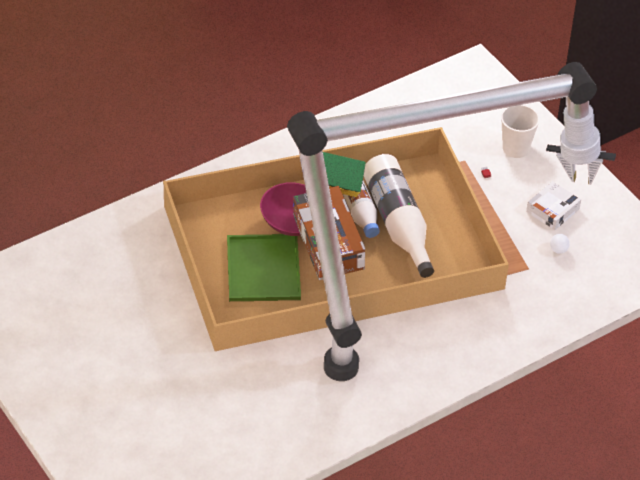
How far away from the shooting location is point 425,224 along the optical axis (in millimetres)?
4274

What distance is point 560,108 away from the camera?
5673 millimetres

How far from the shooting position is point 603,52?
5438 mm

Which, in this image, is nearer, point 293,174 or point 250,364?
point 250,364

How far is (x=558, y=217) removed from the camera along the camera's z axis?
14.214ft

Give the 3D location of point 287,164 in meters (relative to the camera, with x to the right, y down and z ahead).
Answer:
(-0.067, -0.156, 4.372)

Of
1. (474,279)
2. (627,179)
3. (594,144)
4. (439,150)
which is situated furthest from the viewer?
(627,179)

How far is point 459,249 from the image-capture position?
14.114 feet

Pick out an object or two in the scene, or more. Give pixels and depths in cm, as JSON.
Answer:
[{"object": "tray", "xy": [263, 268], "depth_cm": 424.6}, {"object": "ball", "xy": [559, 243], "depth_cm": 427.9}]

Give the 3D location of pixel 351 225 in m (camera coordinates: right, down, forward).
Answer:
(0.062, -0.029, 4.183)

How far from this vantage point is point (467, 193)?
4.34m

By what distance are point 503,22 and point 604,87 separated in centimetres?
59.7

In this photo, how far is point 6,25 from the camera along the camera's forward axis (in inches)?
235.53

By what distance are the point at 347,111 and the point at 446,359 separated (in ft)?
2.32

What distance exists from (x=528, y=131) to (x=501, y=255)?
0.34m

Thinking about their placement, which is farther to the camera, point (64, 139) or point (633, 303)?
point (64, 139)

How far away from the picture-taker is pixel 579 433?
5073 millimetres

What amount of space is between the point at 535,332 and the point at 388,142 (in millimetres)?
538
